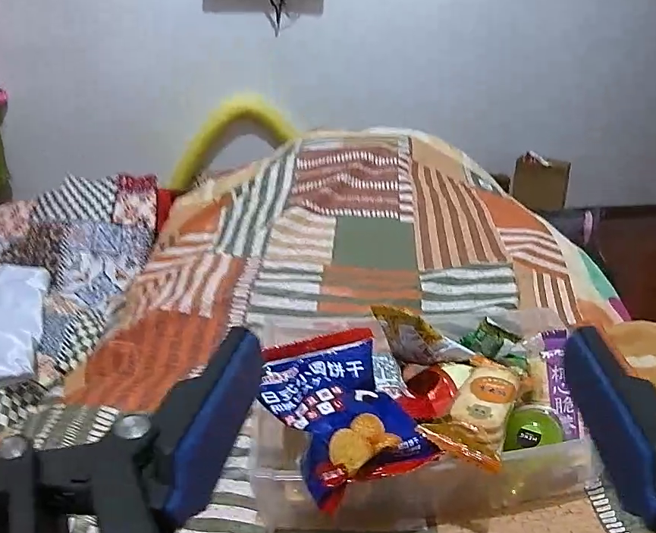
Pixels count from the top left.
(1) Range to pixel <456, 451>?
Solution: 0.249 meters.
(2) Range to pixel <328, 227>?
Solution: 0.638 meters.
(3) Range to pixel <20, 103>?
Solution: 1.412 meters.
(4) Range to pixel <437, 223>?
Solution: 0.653 meters.
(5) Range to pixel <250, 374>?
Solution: 0.119 meters.
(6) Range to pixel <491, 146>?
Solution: 1.751 meters.
